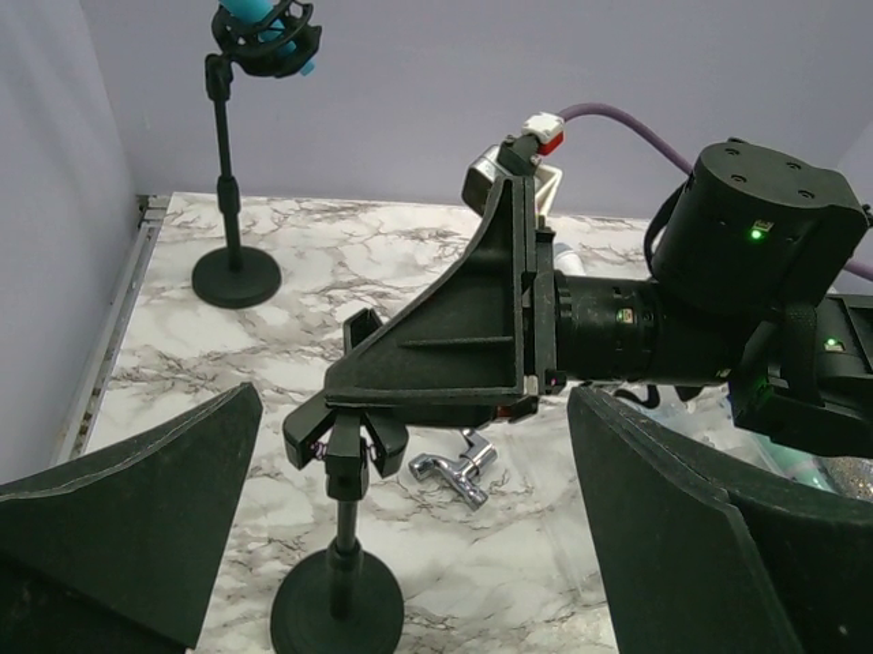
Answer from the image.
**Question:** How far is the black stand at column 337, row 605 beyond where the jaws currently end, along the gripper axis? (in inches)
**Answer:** Roughly 0.8 inches.

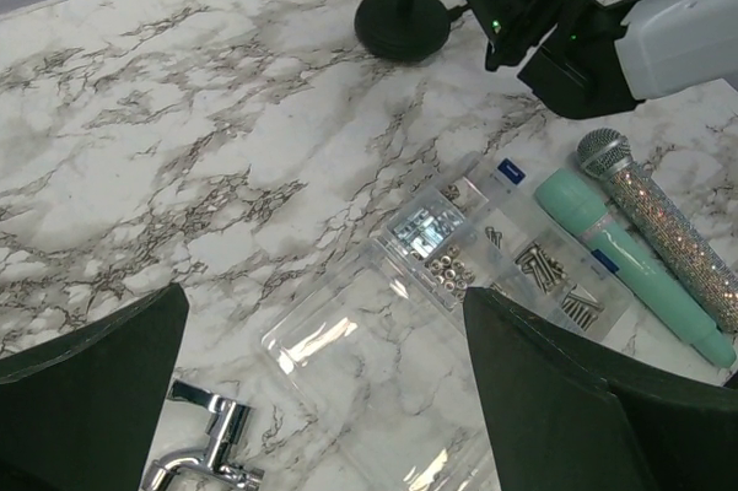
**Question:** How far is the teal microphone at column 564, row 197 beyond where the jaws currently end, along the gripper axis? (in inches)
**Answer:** Roughly 9.7 inches.

